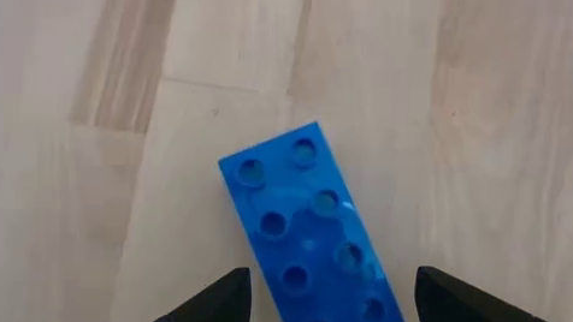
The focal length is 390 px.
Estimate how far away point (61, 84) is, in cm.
13.4
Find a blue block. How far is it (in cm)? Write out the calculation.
Position in the image: (318, 260)
Opposite edges: (260, 264), (361, 223)
Span in the image = √((361 - 260)² + (264 - 223)²) = 109 px
Real span ≈ 3.1 cm
Depth = focal length × real span / span in the image = 390 × 3.1 / 109 = 11.1 cm
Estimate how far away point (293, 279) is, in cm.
10.8
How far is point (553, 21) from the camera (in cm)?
14.1
